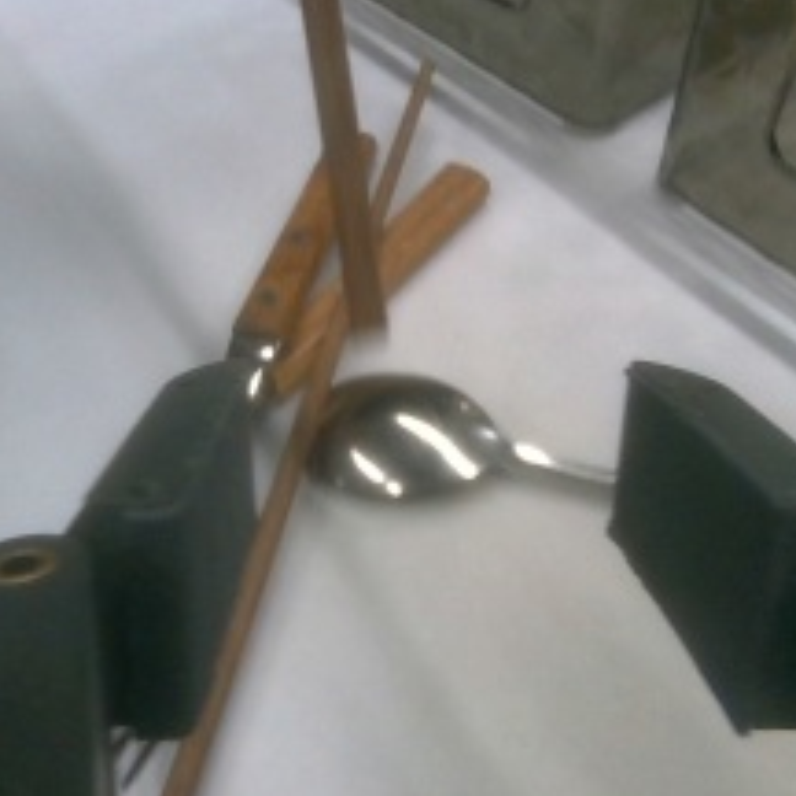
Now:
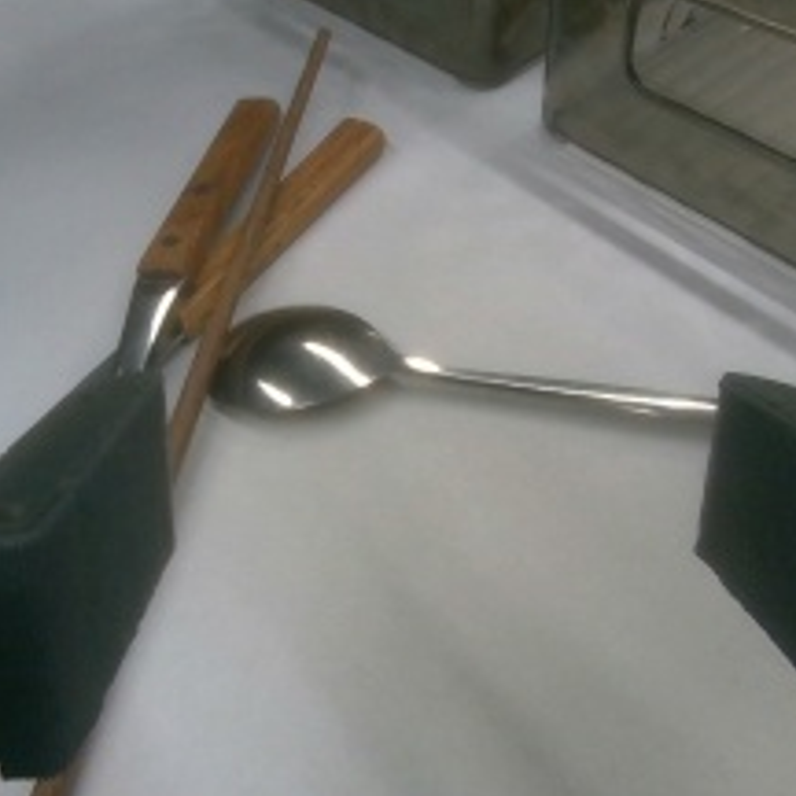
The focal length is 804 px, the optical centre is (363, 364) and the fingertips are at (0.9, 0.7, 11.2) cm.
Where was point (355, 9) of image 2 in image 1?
[457, 35]
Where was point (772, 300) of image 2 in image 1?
out of view
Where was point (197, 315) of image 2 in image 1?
[295, 373]
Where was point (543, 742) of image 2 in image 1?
out of view
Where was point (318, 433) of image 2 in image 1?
[419, 521]
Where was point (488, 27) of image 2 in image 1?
[606, 73]
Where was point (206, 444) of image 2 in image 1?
[302, 523]
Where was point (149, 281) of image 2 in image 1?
[245, 341]
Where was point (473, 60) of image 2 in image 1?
[584, 103]
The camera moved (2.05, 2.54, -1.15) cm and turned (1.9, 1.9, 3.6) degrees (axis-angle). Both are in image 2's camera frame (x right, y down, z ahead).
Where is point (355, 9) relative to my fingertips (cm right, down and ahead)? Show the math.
Same point in image 1: (457, 35)
Lens distortion: small
Corrected for the turn = (457, 35) rotated by (-1.9, -1.9, -3.6) degrees = (409, 62)
Shift in x = 409 - 355 = 54 px
Pixels from centre = 409 - 363 = 46 px
Depth = (focal length * move right - pixels from centre * move ahead) / shift = (804 * 2.05 - 46 * (-1.15)) / 54 = (1648.2 - (-52.9)) / 54 = 1701.1 / 54 = 31.5 cm
Right of the camera = (x - centre x) * depth / focal length = (355 - 363) * 31.5 / 804 = -0.3 cm
Down from the camera = (y - centre y) * depth / focal length = (9 - 364) * 31.5 / 804 = -13.9 cm
Offset = (right, down, depth) - fingertips = (-0.3, -13.9, 31.5) - (0.9, 0.7, 11.2) = (-1.2, -14.6, 20.3) cm
Between the fingers? no
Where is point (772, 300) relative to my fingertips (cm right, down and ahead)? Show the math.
Same point in image 1: out of view, so can't triangulate
Depth ~ 21.3 cm
Right of the camera = (x - centre x) * depth / focal length = (772 - 363) * 21.3 / 804 = 10.8 cm
Down from the camera = (y - centre y) * depth / focal length = (300 - 364) * 21.3 / 804 = -1.7 cm
Offset = (right, down, depth) - fingertips = (10.8, -1.7, 21.3) - (0.9, 0.7, 11.2) = (9.9, -2.4, 10.1) cm
Between the fingers? no
